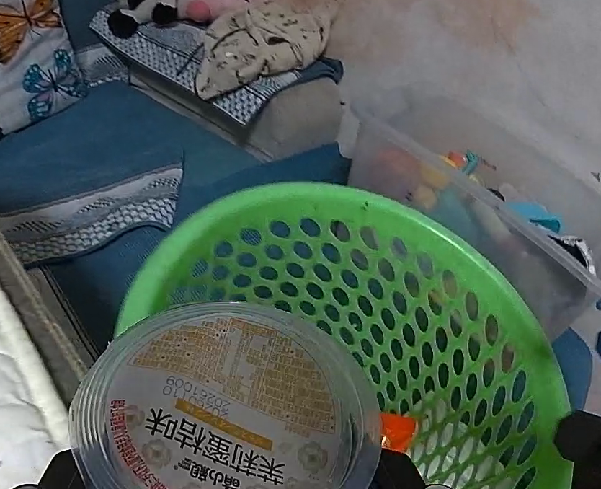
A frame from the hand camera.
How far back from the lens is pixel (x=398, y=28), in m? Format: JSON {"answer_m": 0.81}
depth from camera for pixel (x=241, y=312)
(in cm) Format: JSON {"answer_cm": 11}
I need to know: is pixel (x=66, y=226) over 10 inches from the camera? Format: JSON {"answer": true}
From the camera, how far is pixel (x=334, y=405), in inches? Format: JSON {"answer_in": 4}
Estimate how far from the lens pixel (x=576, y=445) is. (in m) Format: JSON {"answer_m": 0.12}
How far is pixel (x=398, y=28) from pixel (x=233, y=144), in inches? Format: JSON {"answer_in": 17}
